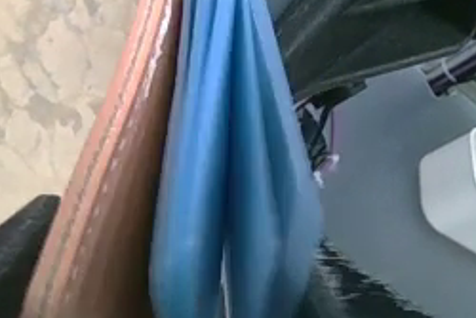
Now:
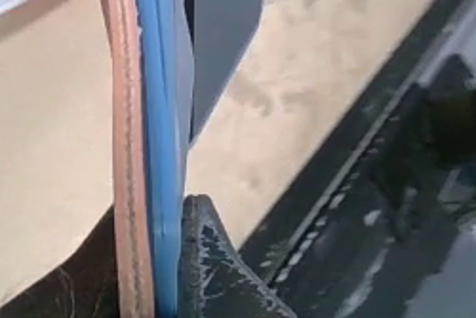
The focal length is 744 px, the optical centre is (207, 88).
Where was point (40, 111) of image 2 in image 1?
out of view
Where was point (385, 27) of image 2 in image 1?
hidden
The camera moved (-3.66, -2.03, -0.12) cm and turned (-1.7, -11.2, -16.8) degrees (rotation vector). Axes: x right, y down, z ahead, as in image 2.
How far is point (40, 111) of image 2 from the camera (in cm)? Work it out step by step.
Match in image 1: out of view, so can't triangulate
Estimated depth: about 47.6 cm
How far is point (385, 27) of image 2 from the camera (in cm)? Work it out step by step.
Match in image 1: hidden, so can't triangulate
Estimated depth: about 71.7 cm
